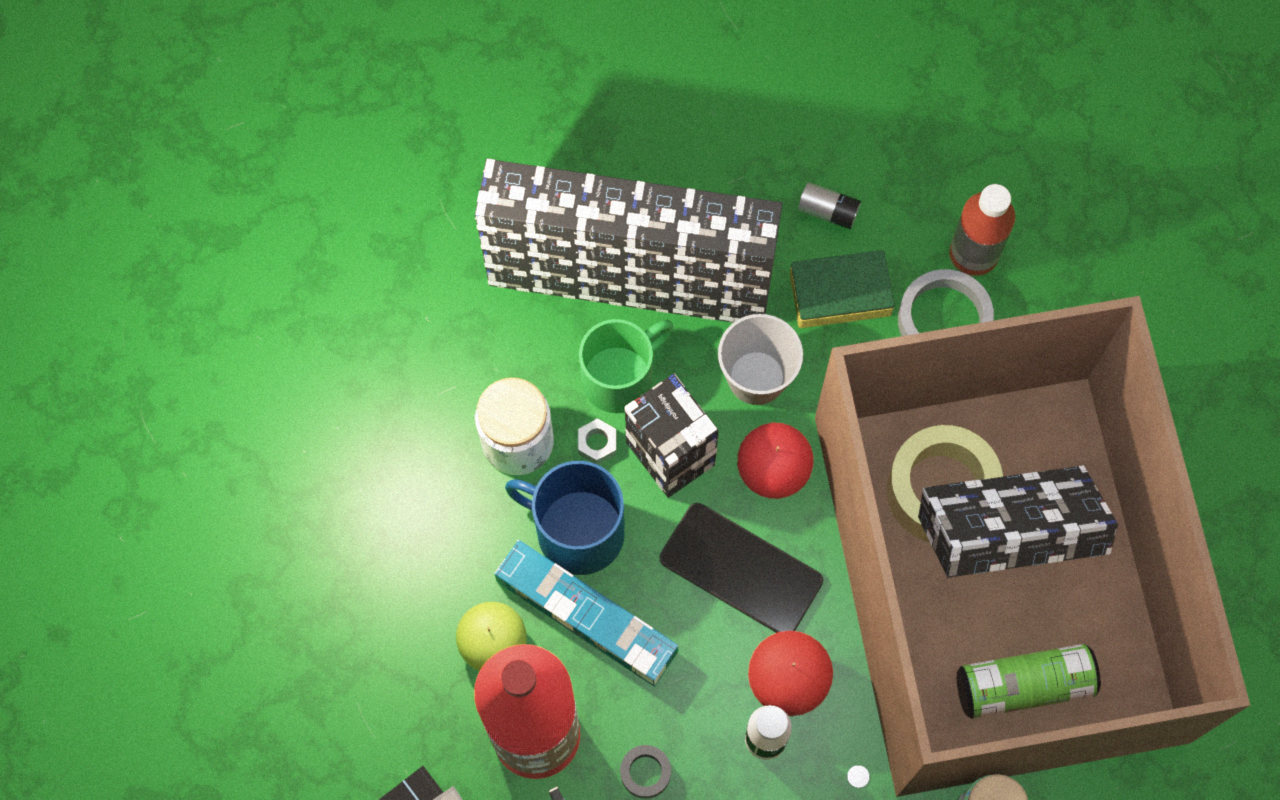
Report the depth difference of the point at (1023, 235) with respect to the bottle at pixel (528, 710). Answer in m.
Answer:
around 0.43m
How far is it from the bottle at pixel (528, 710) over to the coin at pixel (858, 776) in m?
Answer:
around 0.41m
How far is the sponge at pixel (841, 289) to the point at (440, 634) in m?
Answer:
around 0.55m
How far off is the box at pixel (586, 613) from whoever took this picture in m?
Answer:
around 2.10m
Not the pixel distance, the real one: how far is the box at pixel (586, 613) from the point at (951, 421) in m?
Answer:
around 0.44m
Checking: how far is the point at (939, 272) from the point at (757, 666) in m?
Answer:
around 0.48m
